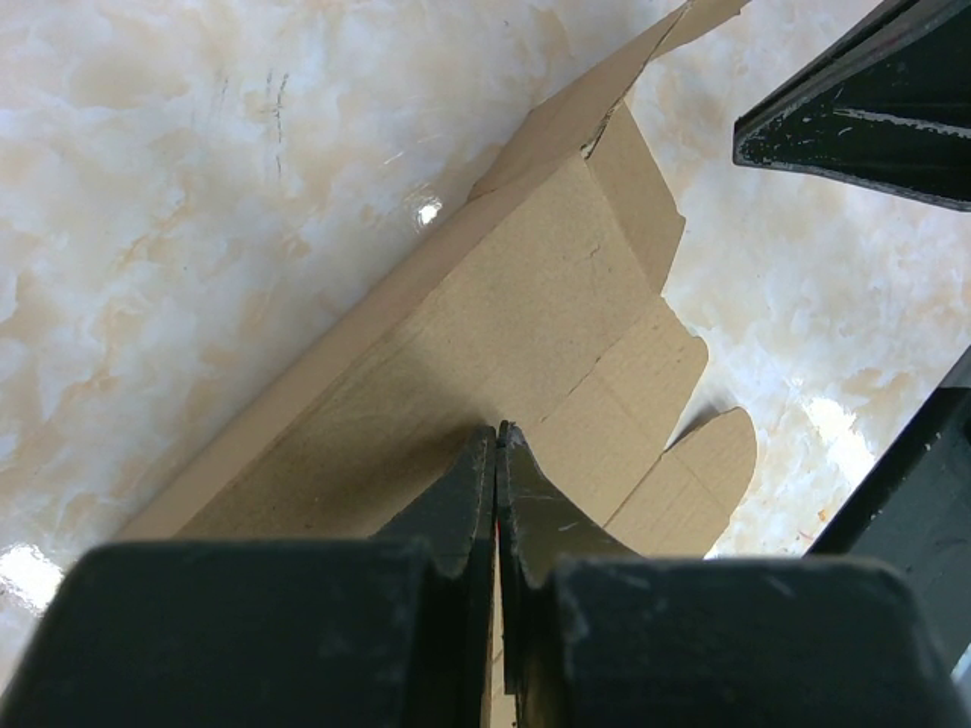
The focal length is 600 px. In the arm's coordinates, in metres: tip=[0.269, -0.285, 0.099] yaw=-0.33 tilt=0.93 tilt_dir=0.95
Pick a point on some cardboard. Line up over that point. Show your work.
Cardboard: at (527, 314)
Where the gripper would land: (420, 415)
Offset right in the picture ~ 0.008 m
Offset up in the picture ~ 0.031 m
Picture right, in the arm's axes = (cos(yaw), sin(yaw)) = (cos(-0.33), sin(-0.33)) = (0.946, -0.324)
Picture up, in the arm's axes = (-sin(yaw), cos(yaw)) = (0.324, 0.946)
Move = offset right * picture right + offset up * picture up = 0.008 * (0.946, -0.324) + 0.031 * (0.324, 0.946) = (0.018, 0.027) m
New position = tip + move = (0.269, -0.285) + (0.018, 0.027) = (0.287, -0.258) m
Distance to move = sqrt(0.018**2 + 0.027**2) = 0.032 m
Lined up before the move (within 0.02 m)? 0.032 >= 0.02, so no
